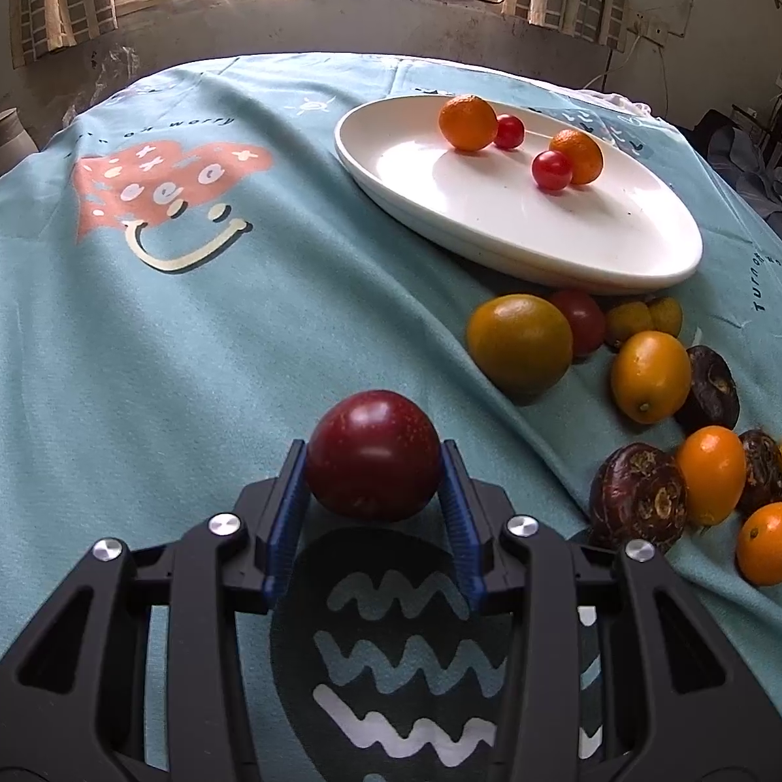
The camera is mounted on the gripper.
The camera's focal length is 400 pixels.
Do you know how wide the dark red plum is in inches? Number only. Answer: 1.4
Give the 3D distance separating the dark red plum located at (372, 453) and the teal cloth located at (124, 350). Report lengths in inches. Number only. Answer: 4.5
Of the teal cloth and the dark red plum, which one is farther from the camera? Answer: teal cloth
